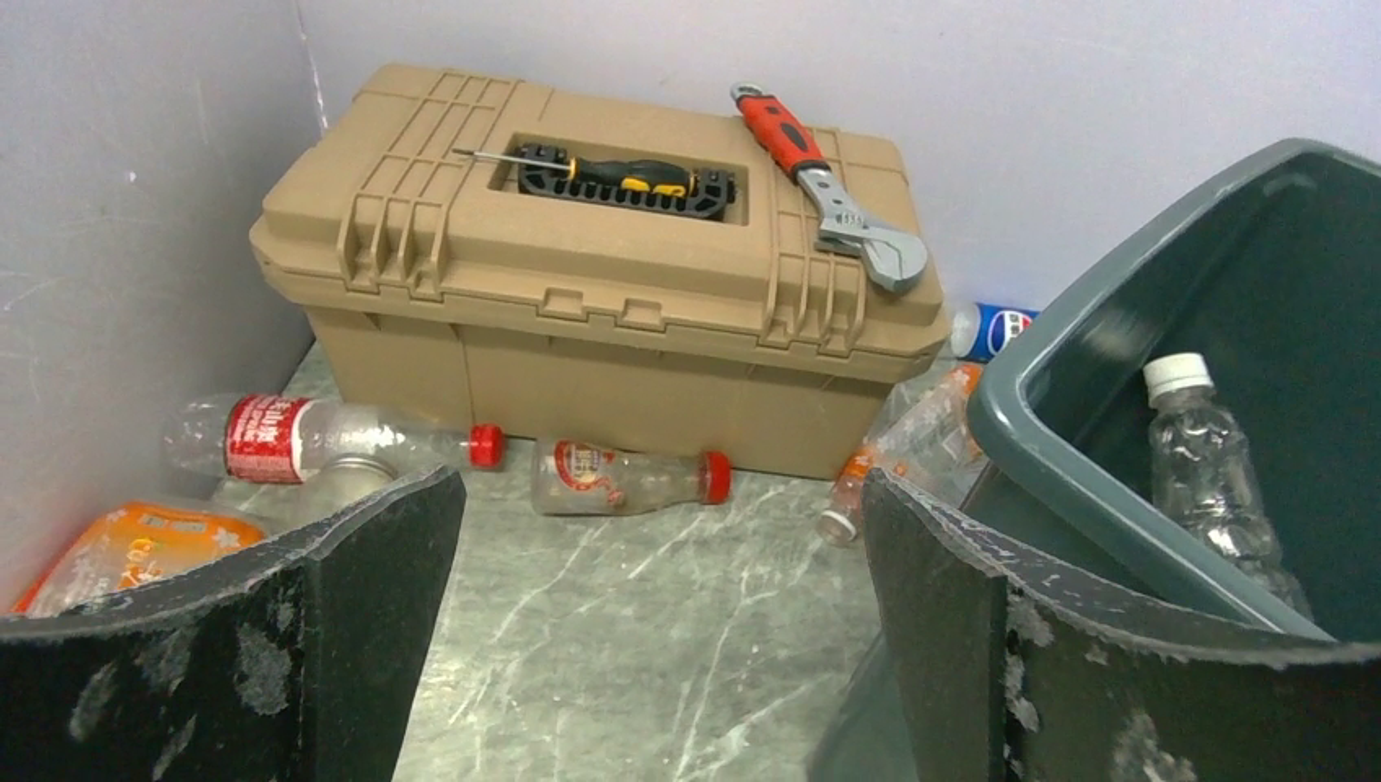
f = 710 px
Q1. Shifting the small red-capped bottle seen at [627, 478] which way, right or left in the camera view, would widen the horizontal gap between it and the flattened orange bottle seen at [139, 546]?
[1] right [2] left
A1. 1

Q2. Suppose the picture is shown in a mirror. Does the flattened orange bottle seen at [139, 546] then appear on the left?
[1] no [2] yes
A2. 1

Q3. Should a gripper that must stay clear of the small red-capped bottle seen at [627, 478] avoid moving left from the red-labelled bottle seen at [285, 437], as seen by the camera?
[1] no [2] yes
A3. 1

